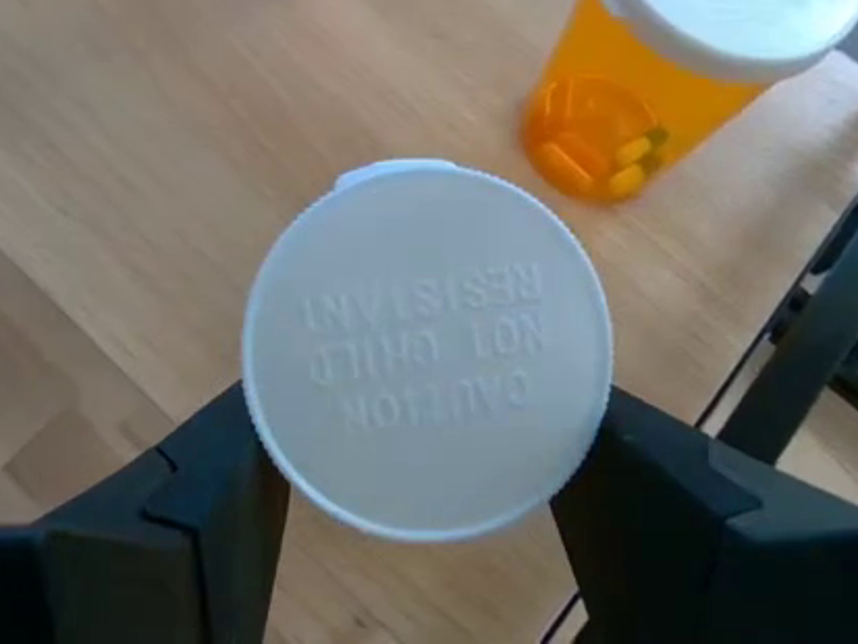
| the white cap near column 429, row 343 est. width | 4.4cm. |
